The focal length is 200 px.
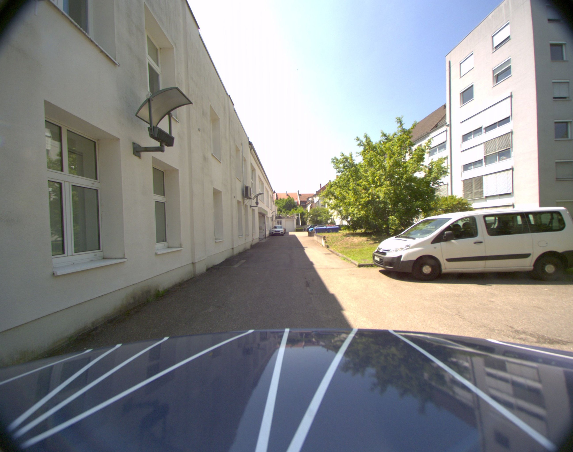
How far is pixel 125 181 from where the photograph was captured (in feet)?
12.9

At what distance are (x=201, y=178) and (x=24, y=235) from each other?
16.5 ft

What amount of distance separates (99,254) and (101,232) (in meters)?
0.40

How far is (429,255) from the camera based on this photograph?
17.4 ft

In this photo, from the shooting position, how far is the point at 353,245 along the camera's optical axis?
13.1 metres

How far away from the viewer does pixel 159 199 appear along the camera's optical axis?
18.8 ft

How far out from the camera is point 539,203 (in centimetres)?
1542

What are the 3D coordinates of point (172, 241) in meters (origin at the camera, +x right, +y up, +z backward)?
(-3.26, -0.38, -5.69)

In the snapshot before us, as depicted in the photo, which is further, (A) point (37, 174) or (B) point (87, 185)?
(B) point (87, 185)

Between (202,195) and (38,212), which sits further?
(202,195)

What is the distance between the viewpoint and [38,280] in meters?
2.51

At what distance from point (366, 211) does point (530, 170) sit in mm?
14792

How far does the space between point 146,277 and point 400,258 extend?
20.7 ft

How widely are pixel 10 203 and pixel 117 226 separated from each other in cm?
144

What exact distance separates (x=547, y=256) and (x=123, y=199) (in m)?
9.88

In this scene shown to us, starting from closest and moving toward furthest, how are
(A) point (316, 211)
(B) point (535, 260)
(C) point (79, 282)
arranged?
(C) point (79, 282) < (B) point (535, 260) < (A) point (316, 211)

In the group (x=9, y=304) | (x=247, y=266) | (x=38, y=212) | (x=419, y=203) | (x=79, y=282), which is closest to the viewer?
(x=9, y=304)

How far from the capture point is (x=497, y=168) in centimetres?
1807

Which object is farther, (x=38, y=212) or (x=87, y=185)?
(x=87, y=185)

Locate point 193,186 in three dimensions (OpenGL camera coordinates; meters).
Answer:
(-3.05, 1.34, -6.53)

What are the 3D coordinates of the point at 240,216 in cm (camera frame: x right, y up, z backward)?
(-314, 76, -1342)

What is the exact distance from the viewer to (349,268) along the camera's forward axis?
7.95 m

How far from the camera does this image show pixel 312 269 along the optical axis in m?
7.87
